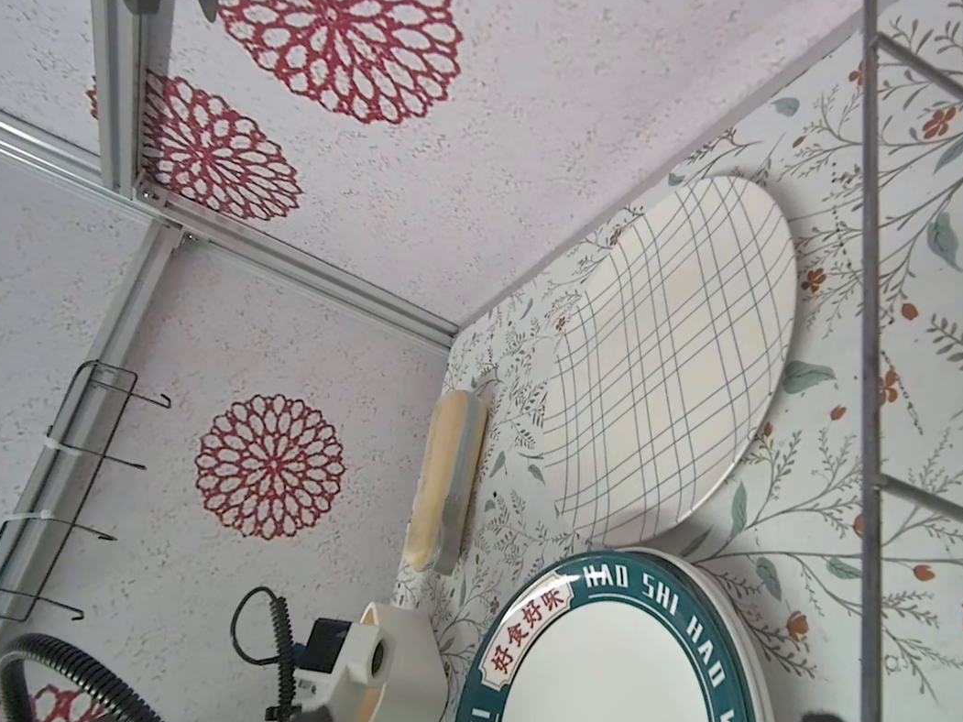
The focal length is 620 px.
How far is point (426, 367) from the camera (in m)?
0.904
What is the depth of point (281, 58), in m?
0.545
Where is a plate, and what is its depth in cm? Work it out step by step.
Pixel: (680, 324)
Edges: (576, 531), (762, 188)
Size in pixels = sqrt((762 - 576)^2 + (531 - 188)^2) = 390 px
Real size ≈ 25.8 cm
Distance from the camera = focal length * real size / size in pixels = 620 * 25.8 / 390 = 41.0 cm
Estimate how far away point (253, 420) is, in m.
0.769
